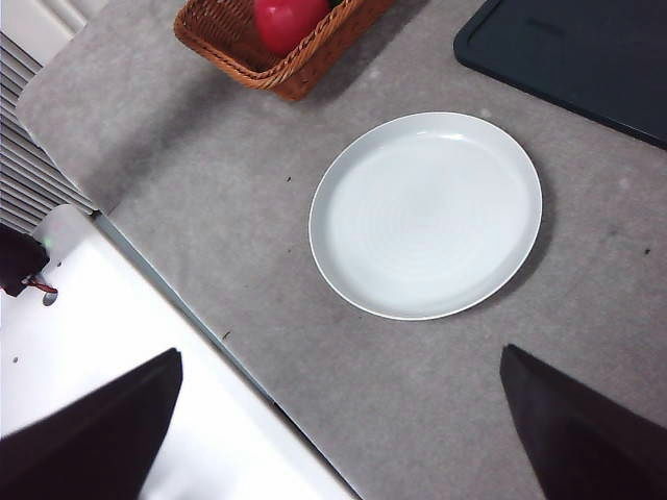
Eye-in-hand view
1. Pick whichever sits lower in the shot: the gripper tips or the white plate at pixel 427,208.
the gripper tips
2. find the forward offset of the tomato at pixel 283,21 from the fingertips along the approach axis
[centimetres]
~38.9 cm
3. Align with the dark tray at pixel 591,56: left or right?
right
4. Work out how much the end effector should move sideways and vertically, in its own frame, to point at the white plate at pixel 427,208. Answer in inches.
right: 2.8 in, down: 1.5 in
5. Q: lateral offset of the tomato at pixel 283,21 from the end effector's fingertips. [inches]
left: 2.1 in
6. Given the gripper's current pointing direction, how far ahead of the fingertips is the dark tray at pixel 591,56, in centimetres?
~31.9 cm
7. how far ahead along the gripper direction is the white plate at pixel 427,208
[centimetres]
~27.1 cm
